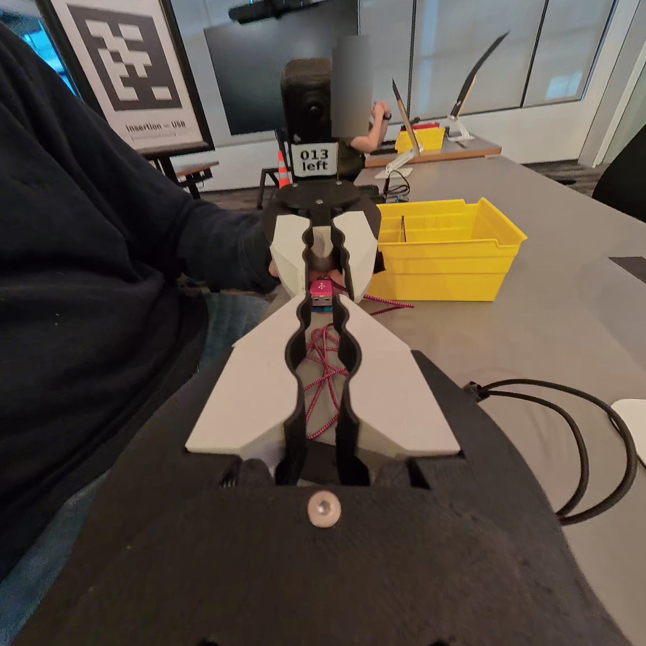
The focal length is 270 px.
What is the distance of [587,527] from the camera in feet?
0.621

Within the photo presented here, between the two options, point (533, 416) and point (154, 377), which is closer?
point (533, 416)

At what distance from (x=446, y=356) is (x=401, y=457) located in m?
0.304

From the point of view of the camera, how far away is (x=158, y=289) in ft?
1.255

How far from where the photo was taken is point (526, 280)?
450mm

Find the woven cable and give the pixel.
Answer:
(326,374)

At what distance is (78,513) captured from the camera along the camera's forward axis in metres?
0.252

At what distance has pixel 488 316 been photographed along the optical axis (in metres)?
0.386

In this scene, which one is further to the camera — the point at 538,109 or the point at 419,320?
the point at 538,109

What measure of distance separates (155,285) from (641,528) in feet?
1.729

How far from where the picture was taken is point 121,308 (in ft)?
1.026

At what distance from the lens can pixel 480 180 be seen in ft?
3.542

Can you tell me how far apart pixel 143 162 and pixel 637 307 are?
0.706m

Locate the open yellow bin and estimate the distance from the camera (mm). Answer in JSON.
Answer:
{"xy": [444, 251], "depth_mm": 372}

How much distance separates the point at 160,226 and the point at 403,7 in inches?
204.20

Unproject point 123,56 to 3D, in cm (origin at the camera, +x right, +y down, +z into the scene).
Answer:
(-40.5, -54.3, 55.1)

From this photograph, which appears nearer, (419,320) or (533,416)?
(533,416)

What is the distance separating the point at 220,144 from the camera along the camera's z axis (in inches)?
179.47

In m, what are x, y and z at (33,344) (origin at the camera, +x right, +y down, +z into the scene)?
(-0.257, 0.019, 0.240)
